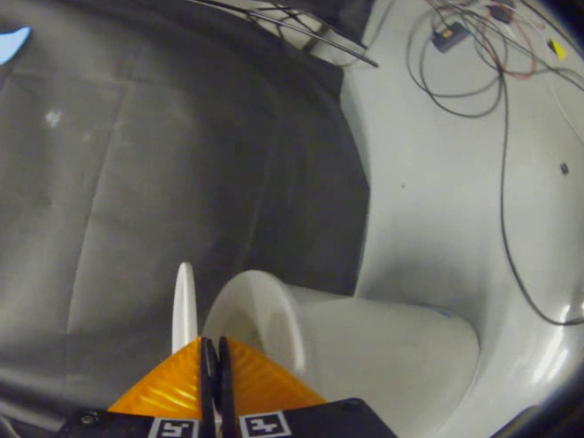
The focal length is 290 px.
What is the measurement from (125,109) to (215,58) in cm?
23.6

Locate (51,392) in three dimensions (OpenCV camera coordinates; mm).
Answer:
(-553, 535, 381)

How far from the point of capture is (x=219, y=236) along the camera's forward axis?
0.51 m

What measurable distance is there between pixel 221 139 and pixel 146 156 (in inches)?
5.79

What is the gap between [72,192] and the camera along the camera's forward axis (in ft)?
1.34

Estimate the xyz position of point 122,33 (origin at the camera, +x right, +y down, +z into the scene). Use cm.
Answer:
(-33.3, -48.2, 40.9)

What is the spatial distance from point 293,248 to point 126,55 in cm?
58.4

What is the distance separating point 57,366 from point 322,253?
68.3 centimetres

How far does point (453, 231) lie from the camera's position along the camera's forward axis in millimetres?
402

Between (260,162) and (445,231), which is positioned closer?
(445,231)

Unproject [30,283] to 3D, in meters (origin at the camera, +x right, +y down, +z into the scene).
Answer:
(-0.515, 0.164, 0.380)

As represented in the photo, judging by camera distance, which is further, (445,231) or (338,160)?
(338,160)

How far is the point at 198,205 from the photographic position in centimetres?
49.7

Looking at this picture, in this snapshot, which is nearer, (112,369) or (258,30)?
(112,369)

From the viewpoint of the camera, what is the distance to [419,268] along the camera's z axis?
0.45 m

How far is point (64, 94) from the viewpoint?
0.38 meters

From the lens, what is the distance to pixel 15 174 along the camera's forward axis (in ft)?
1.17

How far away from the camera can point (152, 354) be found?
1.608 ft

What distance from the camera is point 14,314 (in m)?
0.36

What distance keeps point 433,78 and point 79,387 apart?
114.4cm

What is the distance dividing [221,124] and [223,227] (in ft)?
0.75
